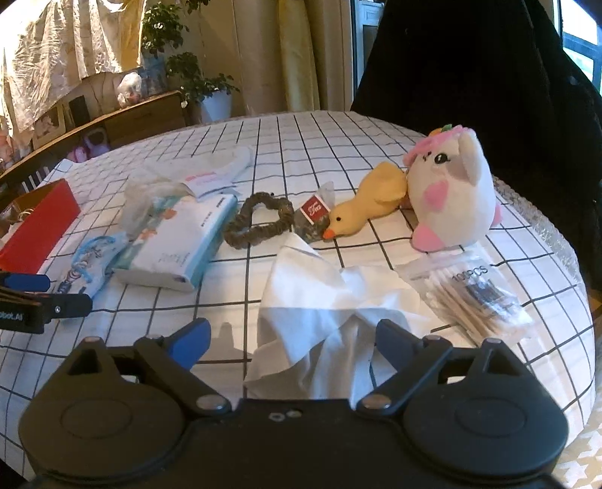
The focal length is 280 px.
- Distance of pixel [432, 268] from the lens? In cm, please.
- 20.8 cm.
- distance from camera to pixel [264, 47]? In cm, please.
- 134.1 cm.
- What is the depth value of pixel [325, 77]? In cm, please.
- 140.0 cm.
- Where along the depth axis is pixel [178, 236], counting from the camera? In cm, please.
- 23.3 cm.
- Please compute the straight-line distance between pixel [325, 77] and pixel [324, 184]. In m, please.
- 1.462 m.
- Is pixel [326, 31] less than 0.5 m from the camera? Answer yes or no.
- No.
